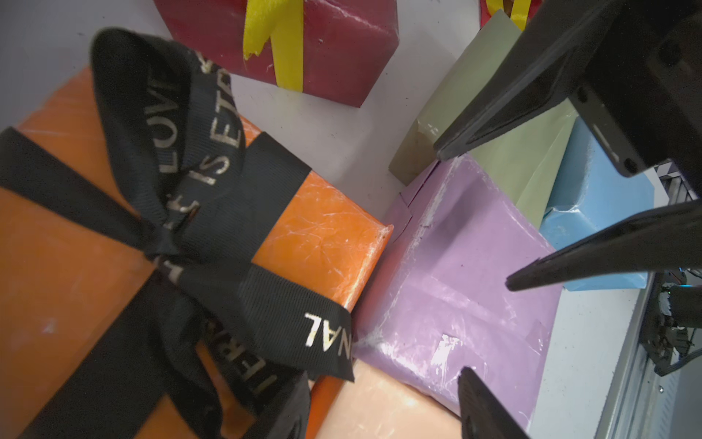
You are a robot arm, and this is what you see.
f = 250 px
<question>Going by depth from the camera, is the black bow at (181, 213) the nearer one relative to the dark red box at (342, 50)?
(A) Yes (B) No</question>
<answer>A</answer>
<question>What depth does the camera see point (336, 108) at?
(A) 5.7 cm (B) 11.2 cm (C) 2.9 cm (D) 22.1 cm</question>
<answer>D</answer>
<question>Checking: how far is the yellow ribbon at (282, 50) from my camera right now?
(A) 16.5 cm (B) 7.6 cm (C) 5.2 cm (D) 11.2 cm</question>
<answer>A</answer>
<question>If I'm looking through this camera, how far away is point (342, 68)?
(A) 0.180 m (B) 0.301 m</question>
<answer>A</answer>
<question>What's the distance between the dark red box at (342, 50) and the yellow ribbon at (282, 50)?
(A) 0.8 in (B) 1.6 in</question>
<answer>B</answer>
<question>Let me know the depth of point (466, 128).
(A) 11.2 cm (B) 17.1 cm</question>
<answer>A</answer>
